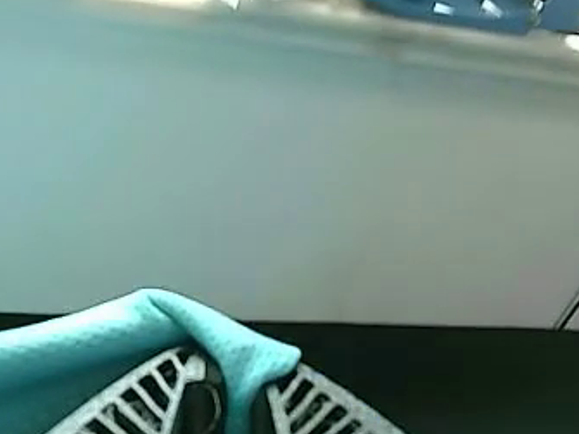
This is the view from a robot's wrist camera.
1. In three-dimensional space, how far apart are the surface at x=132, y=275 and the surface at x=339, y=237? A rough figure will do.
Somewhere around 0.16m.
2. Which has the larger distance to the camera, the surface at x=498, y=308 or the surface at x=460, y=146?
It would be the surface at x=498, y=308.
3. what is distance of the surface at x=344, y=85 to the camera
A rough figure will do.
About 0.54m from the camera.
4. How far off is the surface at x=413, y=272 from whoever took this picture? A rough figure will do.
I'd estimate 0.65m.
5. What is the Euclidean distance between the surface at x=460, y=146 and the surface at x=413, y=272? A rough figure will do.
Close to 0.12m.
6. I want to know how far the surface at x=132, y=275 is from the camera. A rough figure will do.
Close to 0.59m.
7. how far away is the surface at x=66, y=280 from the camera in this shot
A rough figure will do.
Its depth is about 0.58m.
